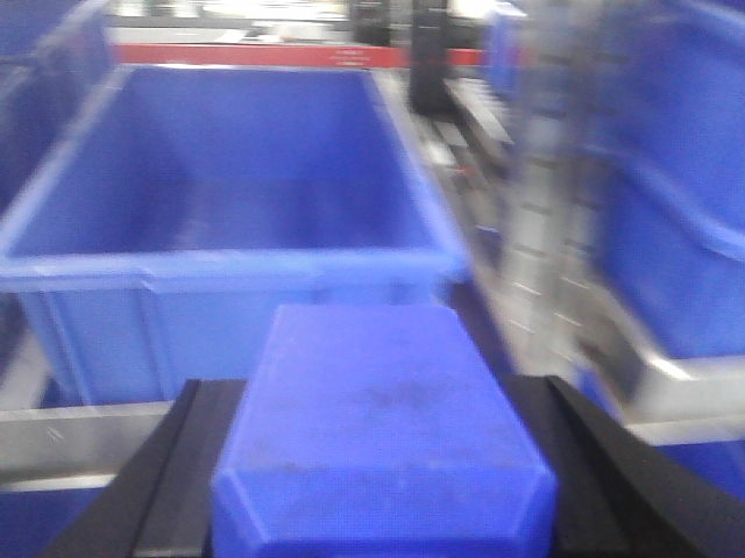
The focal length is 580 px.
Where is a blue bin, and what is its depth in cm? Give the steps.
Pixel: (378, 442)
Edge pixels: (231, 431), (526, 431)
Apparent size = 526 - 231 = 295 px
Real size ≈ 3.9 cm
Depth = focal length × real size / apparent size = 580 × 3.9 / 295 = 7.7 cm
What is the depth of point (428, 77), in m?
1.18
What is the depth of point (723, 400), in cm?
56.8
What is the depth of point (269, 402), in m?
0.08
